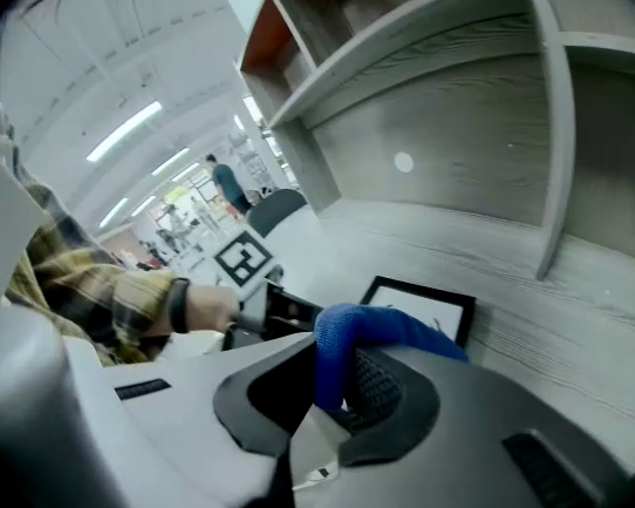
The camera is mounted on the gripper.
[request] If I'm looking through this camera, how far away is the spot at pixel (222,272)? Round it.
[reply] 18 centimetres
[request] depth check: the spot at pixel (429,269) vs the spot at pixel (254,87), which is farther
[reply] the spot at pixel (254,87)
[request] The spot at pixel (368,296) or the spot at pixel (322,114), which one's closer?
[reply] the spot at pixel (368,296)
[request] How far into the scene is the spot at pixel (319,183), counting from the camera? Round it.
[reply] 61 centimetres
